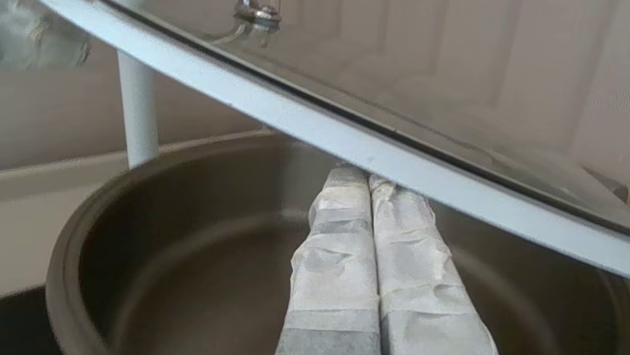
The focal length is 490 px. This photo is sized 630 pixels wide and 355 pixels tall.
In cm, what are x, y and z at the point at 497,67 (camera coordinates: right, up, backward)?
(16.3, 9.8, -43.6)

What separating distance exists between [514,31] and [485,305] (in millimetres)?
234

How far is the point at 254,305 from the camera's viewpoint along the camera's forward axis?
14.99 inches

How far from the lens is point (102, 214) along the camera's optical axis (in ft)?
1.001

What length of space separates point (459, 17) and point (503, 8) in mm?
47

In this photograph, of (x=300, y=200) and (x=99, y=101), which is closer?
(x=300, y=200)

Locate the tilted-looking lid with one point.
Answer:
(372, 145)

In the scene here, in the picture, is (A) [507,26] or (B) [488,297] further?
(A) [507,26]

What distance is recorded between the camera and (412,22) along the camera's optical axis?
0.511 metres

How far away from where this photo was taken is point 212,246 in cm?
41.3

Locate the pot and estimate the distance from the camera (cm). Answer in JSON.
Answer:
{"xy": [181, 285], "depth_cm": 37.8}

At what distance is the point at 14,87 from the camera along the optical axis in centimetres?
53.8

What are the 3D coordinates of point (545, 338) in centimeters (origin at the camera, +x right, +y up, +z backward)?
(15.2, -10.6, -31.2)

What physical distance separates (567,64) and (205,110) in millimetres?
469

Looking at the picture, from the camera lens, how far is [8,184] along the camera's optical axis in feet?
1.667

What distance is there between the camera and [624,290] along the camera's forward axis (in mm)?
261

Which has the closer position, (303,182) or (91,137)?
(303,182)

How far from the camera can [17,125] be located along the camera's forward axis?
0.549 metres

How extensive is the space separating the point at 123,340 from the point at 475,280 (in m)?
0.257
